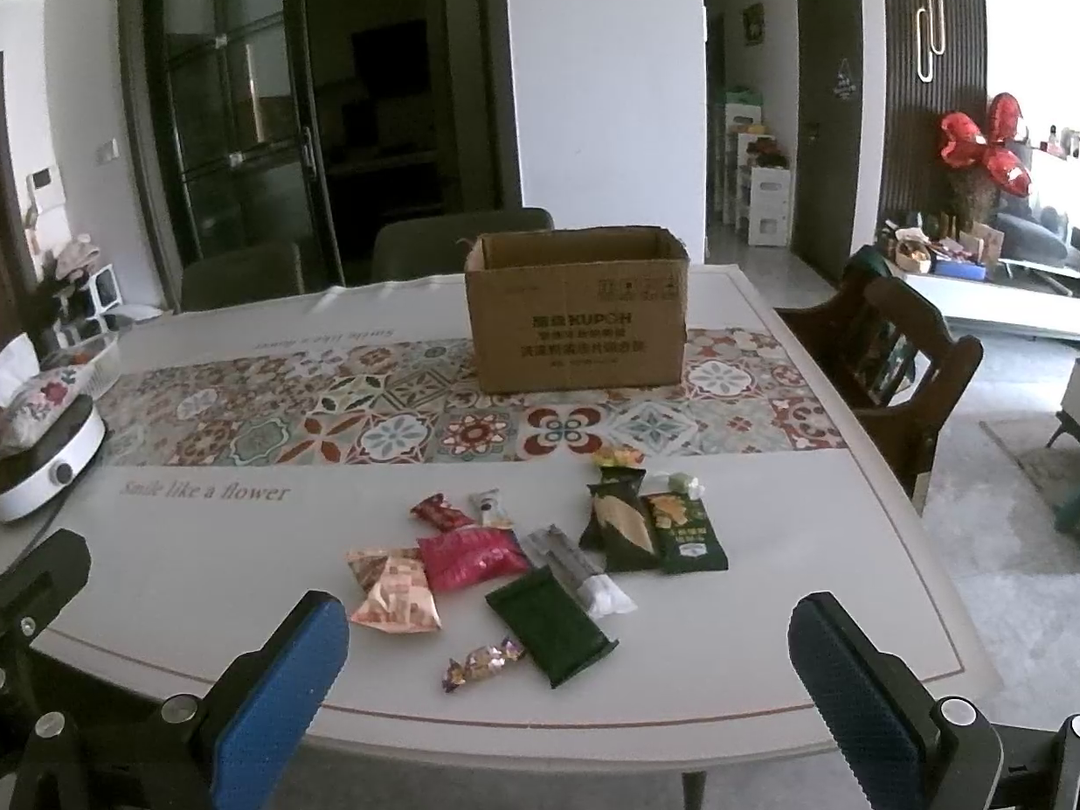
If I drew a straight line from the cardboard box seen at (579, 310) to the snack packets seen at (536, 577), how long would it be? Roughly 28.4 centimeters.
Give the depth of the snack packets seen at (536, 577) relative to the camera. Roughly 37.6 centimeters.
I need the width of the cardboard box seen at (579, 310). Roughly 22.6 centimeters.
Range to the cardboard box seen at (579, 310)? Roughly 54.2 centimeters.
